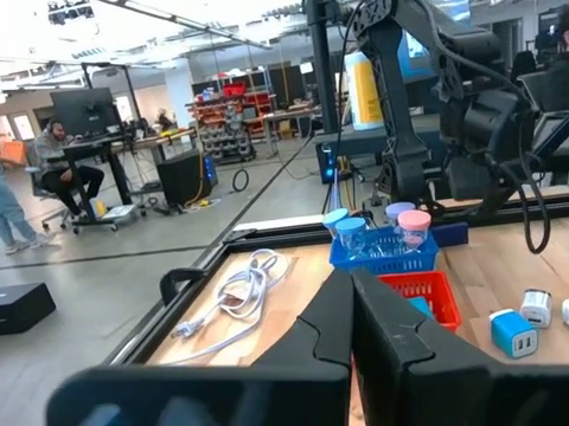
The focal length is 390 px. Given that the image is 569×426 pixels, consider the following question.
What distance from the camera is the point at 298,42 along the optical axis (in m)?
4.998

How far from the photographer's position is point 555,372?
33mm

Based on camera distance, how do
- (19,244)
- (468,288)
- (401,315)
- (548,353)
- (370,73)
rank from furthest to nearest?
(19,244), (370,73), (468,288), (548,353), (401,315)

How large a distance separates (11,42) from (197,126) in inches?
92.82

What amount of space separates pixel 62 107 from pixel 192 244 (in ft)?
5.846

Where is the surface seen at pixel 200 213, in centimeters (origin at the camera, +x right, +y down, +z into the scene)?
(-86.7, 0.8, 411.4)

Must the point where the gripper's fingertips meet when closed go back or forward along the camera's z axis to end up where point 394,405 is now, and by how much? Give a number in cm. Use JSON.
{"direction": "back", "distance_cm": 4.5}

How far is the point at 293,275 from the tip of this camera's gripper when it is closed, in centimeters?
53.9

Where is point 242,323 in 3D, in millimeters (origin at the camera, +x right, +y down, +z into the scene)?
(-57, 153, 533)

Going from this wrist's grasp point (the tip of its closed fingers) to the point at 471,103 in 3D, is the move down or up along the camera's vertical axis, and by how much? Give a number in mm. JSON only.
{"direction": "up", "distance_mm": 160}

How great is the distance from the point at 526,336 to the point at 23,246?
4.564m

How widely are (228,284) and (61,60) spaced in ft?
18.062

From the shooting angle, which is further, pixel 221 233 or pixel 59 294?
pixel 221 233

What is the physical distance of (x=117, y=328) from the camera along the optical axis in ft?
7.389

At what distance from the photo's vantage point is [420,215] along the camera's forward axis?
515 millimetres

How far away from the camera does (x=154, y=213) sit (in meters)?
4.452

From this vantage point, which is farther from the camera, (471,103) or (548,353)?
(471,103)

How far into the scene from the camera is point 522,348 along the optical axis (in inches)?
14.14

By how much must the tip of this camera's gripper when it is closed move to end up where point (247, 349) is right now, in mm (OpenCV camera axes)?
(-64, 149, 370)

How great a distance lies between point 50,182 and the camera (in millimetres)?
3961

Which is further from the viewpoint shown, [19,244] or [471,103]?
[19,244]

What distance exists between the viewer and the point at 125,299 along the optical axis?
8.471 feet

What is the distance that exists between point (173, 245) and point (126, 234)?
2.724 ft

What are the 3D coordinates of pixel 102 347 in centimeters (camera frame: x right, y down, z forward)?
(-95.9, 71.4, 209.5)

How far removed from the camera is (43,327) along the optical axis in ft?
8.020

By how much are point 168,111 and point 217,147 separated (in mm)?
775

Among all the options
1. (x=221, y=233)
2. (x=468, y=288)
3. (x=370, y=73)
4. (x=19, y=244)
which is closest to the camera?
(x=468, y=288)
